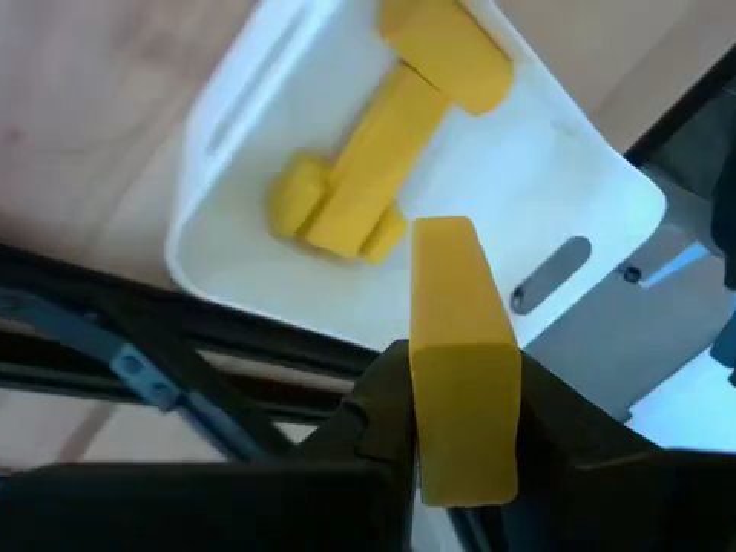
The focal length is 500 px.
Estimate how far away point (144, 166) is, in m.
0.221
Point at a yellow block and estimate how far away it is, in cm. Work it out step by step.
Location: (466, 361)
Endpoints: (411, 361), (520, 361)
Size in the image = 520 − 411 = 109 px
Real size ≈ 1.5 cm
Depth = focal length × real size ÷ size in the image = 500 × 1.5 ÷ 109 = 6.9 cm
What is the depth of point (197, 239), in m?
0.181
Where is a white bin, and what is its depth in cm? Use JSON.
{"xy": [520, 169], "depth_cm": 29.2}
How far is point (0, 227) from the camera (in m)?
0.216
